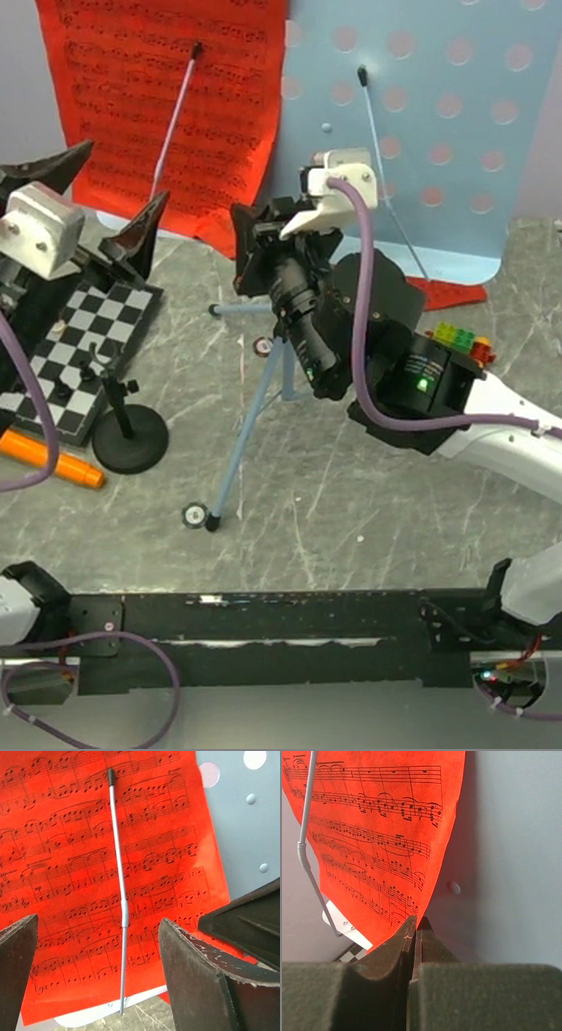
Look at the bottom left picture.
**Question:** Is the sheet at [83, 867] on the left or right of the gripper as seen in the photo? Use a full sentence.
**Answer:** In this image, the sheet at [83, 867] sits on the gripper's left.

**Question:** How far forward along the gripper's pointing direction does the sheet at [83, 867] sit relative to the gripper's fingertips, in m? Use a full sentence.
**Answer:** Moving straight along its axis, the tool tip reaches the level of the sheet at [83, 867] after 0.066 m.

